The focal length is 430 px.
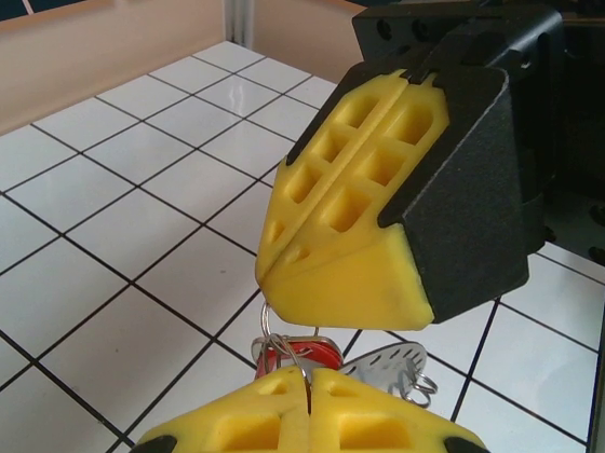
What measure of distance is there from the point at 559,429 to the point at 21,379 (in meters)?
0.43

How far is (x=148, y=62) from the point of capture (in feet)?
2.33

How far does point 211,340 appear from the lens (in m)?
0.37

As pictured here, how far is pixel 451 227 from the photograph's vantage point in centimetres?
9.2

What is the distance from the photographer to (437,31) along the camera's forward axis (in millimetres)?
117

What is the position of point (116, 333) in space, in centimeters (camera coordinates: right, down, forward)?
(-15.9, 9.2, 36.0)

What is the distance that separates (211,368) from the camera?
348 mm

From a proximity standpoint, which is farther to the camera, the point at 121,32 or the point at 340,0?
the point at 340,0

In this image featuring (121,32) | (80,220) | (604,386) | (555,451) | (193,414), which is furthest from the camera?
(121,32)

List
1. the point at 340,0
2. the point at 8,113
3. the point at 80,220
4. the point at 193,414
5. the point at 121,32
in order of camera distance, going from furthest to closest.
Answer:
1. the point at 340,0
2. the point at 121,32
3. the point at 8,113
4. the point at 80,220
5. the point at 193,414

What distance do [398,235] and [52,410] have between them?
332 mm

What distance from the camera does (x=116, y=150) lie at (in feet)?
1.77

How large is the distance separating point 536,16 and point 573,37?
1.1 centimetres

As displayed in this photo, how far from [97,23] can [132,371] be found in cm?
51.8

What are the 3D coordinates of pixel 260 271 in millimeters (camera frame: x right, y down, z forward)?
(-10, 11, 107)

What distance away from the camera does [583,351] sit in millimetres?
399

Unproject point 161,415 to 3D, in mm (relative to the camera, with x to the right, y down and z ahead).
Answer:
(-106, 143, 316)

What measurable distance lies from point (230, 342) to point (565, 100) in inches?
12.65

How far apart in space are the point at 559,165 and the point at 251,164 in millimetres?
461

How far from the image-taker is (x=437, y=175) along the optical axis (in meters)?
0.08

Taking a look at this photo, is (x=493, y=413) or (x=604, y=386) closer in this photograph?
(x=493, y=413)

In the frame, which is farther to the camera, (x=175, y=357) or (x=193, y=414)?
(x=175, y=357)

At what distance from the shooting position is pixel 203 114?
24.36 inches
